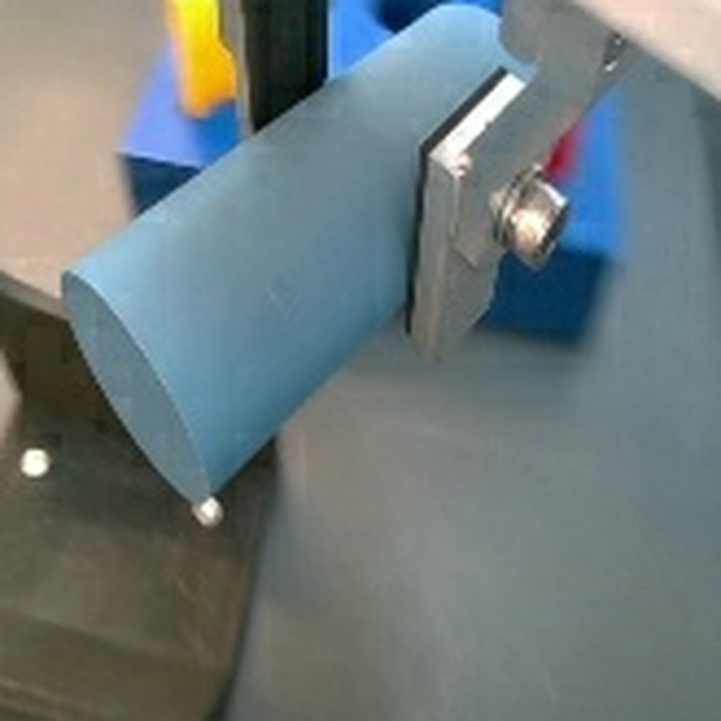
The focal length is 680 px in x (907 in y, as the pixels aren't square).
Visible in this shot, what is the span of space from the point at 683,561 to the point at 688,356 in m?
0.085

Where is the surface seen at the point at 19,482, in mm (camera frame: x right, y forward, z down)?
(-143, 278, 38)

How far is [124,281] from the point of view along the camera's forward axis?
0.336 ft

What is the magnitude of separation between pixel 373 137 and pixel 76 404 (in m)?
0.211

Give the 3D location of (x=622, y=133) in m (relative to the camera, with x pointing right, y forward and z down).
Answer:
(0.155, 0.411, -0.101)

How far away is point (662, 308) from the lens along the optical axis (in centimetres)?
35.0

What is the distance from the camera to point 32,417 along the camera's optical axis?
0.961ft

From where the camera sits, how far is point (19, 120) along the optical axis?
1.292 feet

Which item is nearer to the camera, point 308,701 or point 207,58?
point 308,701

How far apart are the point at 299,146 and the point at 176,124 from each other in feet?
0.738

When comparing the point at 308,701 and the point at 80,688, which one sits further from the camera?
the point at 308,701

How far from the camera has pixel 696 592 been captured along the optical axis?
0.280 metres

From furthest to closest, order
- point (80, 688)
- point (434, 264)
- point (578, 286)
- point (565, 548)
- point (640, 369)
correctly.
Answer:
point (640, 369)
point (578, 286)
point (565, 548)
point (80, 688)
point (434, 264)

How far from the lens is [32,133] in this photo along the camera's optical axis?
1.276 ft

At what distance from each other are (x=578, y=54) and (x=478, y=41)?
0.050 meters

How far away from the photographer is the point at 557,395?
0.321 m

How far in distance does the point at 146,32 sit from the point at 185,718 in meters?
0.342

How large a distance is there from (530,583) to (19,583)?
0.665 feet

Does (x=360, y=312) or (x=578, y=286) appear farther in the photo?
(x=578, y=286)

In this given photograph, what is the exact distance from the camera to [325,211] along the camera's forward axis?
0.115 m

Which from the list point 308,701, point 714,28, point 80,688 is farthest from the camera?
point 308,701

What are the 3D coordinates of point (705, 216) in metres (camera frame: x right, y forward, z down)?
(0.189, 0.381, -0.059)

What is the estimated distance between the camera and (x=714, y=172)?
1.302ft
